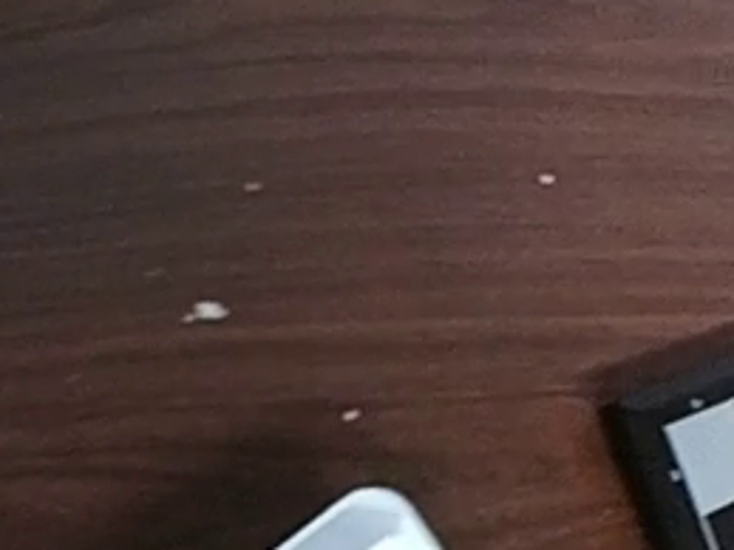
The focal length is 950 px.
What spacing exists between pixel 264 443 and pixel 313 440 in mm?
15

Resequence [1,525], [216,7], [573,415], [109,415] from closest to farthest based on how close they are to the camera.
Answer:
[1,525], [109,415], [573,415], [216,7]

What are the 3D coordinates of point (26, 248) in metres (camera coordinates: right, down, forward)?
(-0.107, -0.010, 0.289)

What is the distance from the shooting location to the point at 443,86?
1.177ft

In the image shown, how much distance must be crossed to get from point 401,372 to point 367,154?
8.1cm

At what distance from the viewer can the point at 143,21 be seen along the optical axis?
0.335 meters

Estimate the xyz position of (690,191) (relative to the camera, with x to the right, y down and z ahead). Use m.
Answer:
(0.131, -0.036, 0.374)

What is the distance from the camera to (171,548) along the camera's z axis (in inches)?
10.37

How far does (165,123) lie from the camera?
1.051ft

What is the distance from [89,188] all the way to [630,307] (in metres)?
0.195

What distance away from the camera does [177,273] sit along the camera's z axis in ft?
0.981

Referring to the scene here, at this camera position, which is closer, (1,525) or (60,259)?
(1,525)

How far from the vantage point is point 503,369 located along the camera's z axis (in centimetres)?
31.7

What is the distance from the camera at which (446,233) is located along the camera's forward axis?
332mm

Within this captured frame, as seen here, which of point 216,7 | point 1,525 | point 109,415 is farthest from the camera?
point 216,7

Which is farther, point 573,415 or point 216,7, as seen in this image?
point 216,7

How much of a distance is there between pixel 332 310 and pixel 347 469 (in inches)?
2.06

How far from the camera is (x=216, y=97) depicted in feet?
1.081

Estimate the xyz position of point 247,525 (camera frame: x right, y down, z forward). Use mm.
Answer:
(-35, 74, 272)

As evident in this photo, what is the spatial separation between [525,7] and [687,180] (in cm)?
9.7

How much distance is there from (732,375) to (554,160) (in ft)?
0.342

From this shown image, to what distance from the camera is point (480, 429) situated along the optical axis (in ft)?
1.002

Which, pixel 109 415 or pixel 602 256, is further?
pixel 602 256
